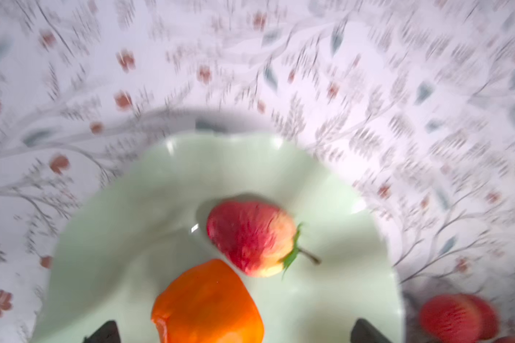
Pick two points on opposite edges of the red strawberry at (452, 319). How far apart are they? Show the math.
Real size: about 4.0 cm
Edge pixels: (437, 338), (469, 300)
Size in the image = sqrt((469 - 437)^2 + (338 - 300)^2) = 50 px
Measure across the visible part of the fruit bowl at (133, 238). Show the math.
Real size: about 21.2 cm
Edge pixels: (52, 272), (394, 272)
Size in the image = 394 - 52 = 342 px
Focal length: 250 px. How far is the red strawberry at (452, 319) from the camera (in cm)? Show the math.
Distance from the camera = focal length * real size / size in the image = 250 * 4.0 / 50 = 20.0 cm
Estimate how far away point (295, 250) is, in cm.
17.7
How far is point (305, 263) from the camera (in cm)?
21.0
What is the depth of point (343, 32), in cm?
28.4
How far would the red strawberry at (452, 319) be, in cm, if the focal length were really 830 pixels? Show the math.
Distance from the camera = focal length * real size / size in the image = 830 * 4.0 / 50 = 66.4 cm
